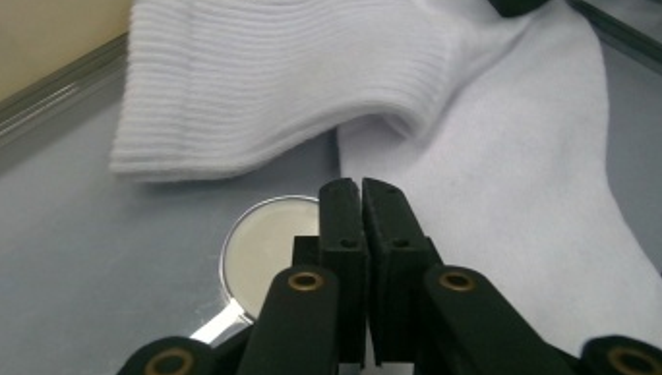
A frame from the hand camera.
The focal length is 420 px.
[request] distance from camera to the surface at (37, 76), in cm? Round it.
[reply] 13 cm
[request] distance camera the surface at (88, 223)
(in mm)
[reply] 123 mm
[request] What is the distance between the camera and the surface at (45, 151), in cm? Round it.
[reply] 13 cm
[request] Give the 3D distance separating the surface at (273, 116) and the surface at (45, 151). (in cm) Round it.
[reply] 8 cm
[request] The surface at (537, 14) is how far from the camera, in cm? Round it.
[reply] 15 cm
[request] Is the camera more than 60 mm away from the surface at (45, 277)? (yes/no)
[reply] yes
